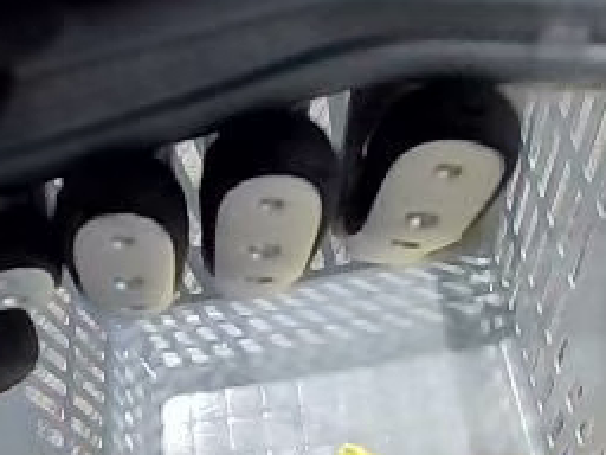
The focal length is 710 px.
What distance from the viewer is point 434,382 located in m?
0.374

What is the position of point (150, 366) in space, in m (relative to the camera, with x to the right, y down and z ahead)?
(-0.083, 0.077, 0.389)

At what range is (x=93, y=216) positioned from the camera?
0.273 feet

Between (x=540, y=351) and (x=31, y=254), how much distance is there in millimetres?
276

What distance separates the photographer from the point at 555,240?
293mm

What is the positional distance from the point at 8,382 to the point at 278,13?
0.211 ft

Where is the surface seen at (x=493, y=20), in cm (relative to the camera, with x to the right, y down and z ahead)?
(1.7, -1.9, 7.7)

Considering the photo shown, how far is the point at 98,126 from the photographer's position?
75 mm

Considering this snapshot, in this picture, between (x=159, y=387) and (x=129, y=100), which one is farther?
(x=159, y=387)

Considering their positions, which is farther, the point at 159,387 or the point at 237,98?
the point at 159,387

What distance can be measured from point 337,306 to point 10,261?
0.329 metres

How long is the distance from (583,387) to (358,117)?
0.696 ft

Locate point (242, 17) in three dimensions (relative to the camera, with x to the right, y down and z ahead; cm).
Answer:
(-0.6, -1.9, 7.1)

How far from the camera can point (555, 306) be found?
0.299 m

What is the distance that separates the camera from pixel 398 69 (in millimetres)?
81

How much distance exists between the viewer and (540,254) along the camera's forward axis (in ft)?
1.017

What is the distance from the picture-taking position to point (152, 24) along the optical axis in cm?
6.8

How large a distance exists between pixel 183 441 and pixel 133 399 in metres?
0.038

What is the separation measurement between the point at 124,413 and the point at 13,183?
1.018ft

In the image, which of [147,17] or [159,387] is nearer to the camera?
[147,17]

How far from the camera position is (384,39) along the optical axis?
0.076 meters
